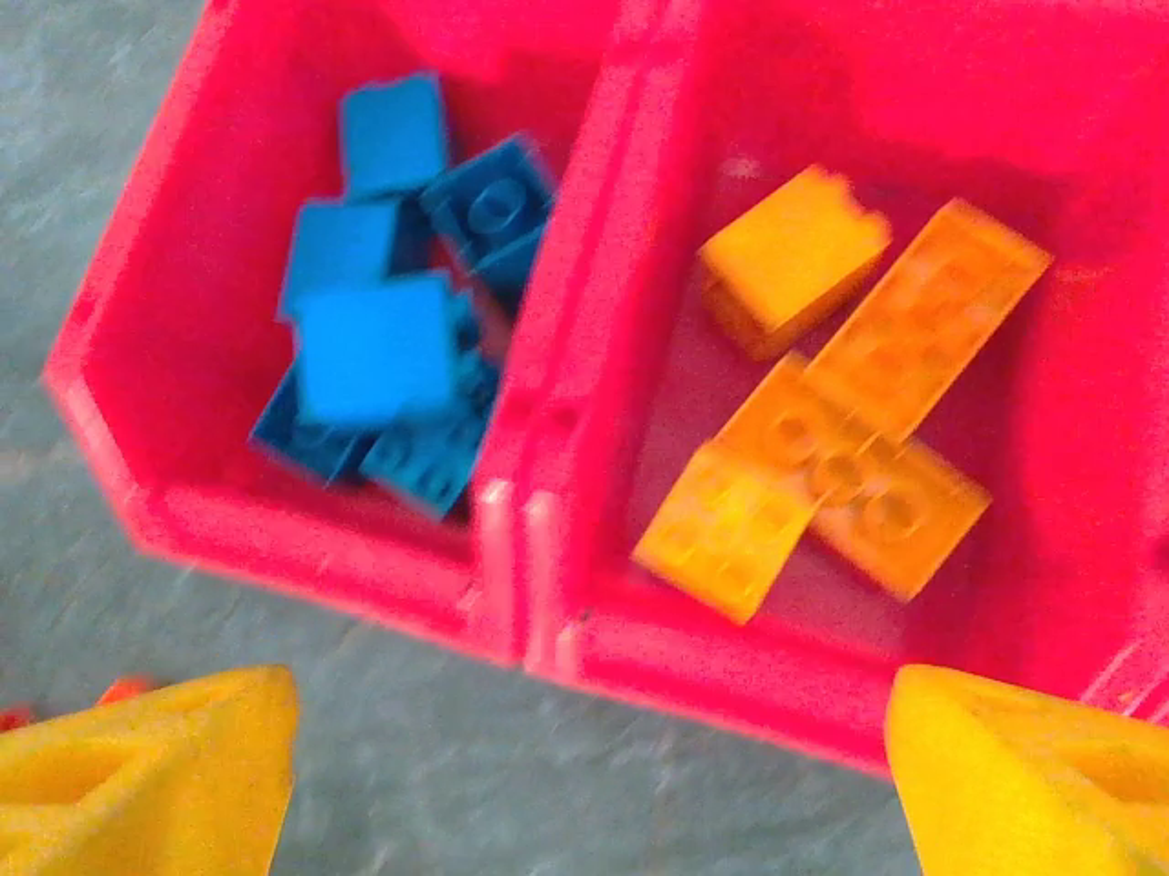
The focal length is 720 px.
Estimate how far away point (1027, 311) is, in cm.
20.2
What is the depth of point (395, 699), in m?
0.215
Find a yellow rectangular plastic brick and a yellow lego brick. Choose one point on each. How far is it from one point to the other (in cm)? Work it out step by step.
Yellow rectangular plastic brick: at (895, 510), depth ≈ 18.1 cm
Yellow lego brick: at (724, 530), depth ≈ 17.0 cm
Gap in the image plane ≈ 4.6 cm
Depth gap = 18.1 - 17.0 = 1.1 cm
Distance = sqrt(gap in the image plane^2 + depth gap^2) = sqrt(4.6^2 + 1.1^2) = 4.7 cm
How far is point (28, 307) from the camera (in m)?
0.271
